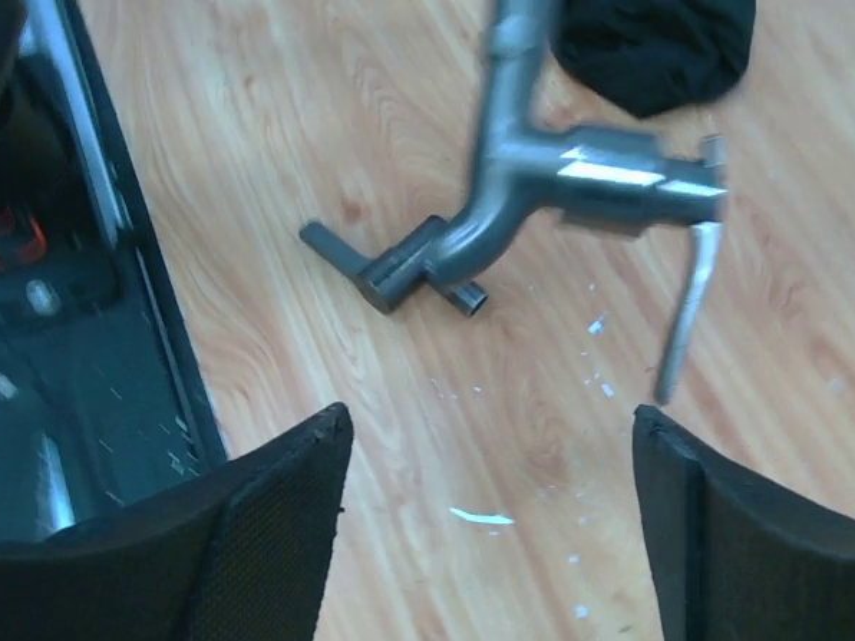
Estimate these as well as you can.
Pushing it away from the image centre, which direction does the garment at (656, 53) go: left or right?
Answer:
right
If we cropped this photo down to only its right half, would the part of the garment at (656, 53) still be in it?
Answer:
yes
